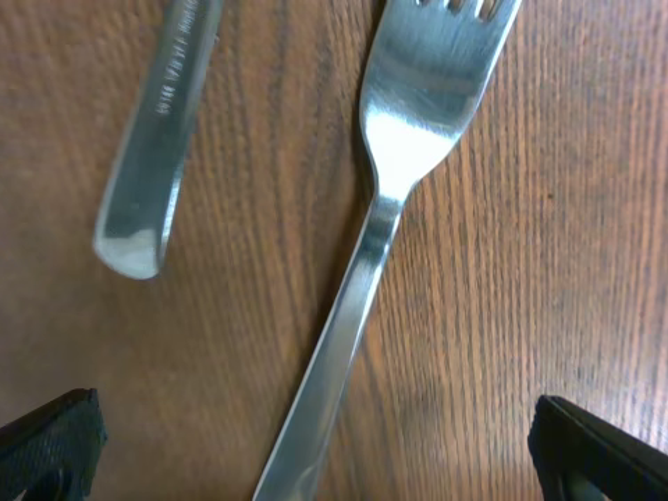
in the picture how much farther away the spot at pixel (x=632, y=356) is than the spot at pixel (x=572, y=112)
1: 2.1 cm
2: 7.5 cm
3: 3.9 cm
1
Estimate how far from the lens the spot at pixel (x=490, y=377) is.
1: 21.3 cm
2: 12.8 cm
2
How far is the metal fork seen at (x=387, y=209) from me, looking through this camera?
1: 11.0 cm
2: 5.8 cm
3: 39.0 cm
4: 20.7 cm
1
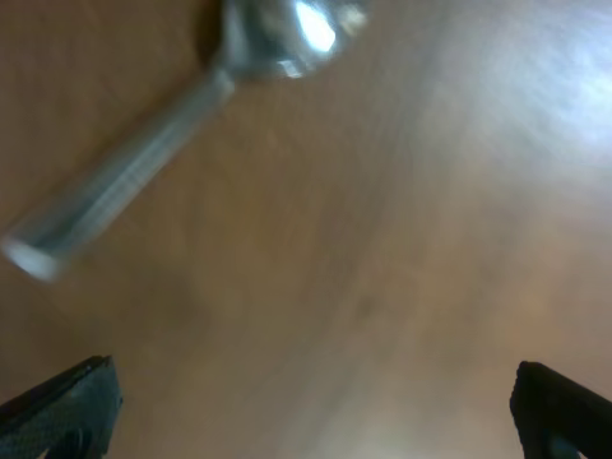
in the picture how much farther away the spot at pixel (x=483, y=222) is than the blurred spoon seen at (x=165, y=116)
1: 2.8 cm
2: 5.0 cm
1
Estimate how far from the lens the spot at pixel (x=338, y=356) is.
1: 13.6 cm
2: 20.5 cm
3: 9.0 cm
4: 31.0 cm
2
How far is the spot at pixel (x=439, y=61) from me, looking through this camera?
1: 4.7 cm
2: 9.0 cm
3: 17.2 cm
3
